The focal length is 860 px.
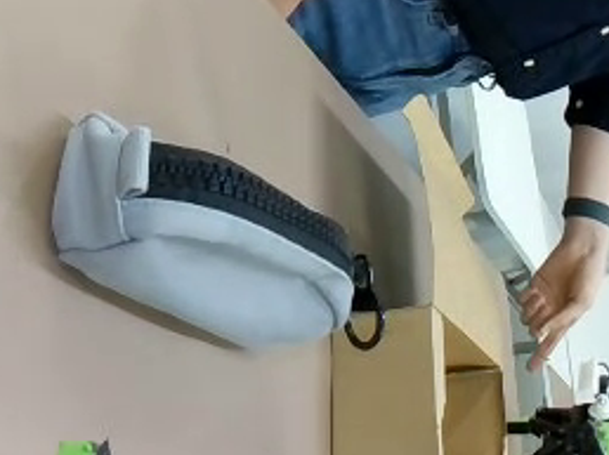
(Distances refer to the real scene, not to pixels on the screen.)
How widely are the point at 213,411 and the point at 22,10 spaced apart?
25.5cm

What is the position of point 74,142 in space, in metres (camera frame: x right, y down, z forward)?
(-0.108, -0.039, 0.390)

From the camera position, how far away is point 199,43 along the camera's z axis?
569 millimetres

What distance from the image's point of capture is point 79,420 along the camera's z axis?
1.286 ft

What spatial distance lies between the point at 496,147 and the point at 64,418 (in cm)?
127.4

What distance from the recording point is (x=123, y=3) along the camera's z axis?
19.28 inches

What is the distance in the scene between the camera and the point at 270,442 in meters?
0.56

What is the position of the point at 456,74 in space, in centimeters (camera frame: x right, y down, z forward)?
(16.9, -16.9, 92.8)

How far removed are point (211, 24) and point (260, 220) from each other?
23.0cm

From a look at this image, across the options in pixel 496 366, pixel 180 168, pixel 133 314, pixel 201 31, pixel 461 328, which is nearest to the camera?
pixel 180 168

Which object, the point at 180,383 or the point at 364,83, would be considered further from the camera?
the point at 364,83

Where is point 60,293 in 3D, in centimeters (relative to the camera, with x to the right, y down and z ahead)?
(-11.6, 3.2, 39.6)

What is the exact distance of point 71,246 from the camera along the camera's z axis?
15.00 inches

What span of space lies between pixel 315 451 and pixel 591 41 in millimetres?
502

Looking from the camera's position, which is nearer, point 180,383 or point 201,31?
point 180,383

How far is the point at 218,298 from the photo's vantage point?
0.44m

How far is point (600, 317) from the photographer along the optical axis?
2.48 meters

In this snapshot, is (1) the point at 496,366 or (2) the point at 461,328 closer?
(2) the point at 461,328

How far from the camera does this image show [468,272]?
30.81 inches

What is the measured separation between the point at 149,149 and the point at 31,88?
8.4 centimetres

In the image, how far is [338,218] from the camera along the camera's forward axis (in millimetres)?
743

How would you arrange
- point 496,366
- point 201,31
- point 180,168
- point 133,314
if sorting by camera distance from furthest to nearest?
point 496,366
point 201,31
point 133,314
point 180,168

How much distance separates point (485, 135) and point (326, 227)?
1.08 m
